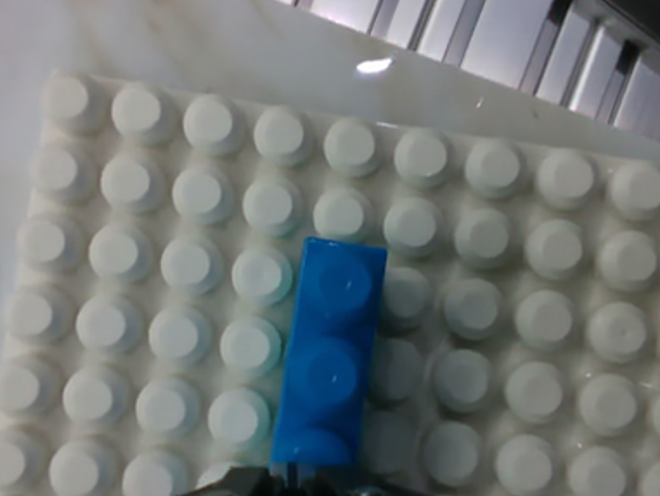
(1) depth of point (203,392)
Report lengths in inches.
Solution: It's roughly 13.5 in from the lens.
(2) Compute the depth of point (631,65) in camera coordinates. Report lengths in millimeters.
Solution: Maybe 395 mm.
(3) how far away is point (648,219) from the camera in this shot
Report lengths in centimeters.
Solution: The camera is 35.1 cm from point (648,219).
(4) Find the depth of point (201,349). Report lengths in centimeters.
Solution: 34.0 cm, roughly.
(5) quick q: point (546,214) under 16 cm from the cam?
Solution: nope
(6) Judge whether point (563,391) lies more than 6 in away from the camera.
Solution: yep
